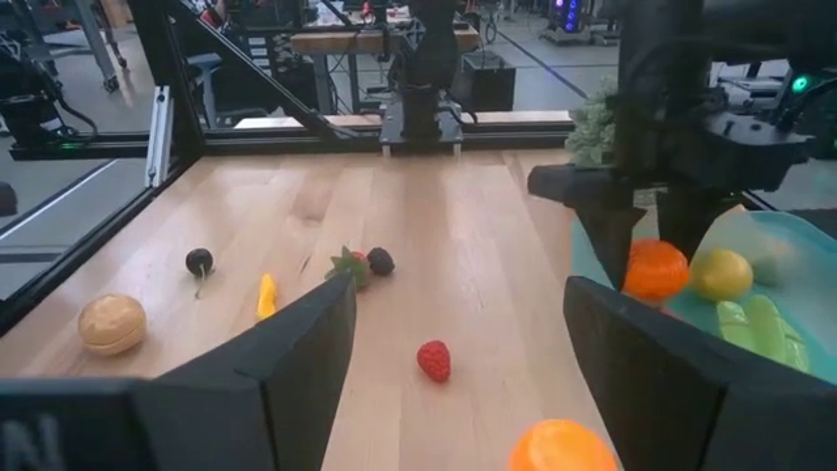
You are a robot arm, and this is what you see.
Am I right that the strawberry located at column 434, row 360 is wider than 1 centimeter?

yes

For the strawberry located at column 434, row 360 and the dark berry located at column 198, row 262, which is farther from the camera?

the dark berry

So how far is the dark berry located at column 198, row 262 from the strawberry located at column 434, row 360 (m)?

0.249 meters

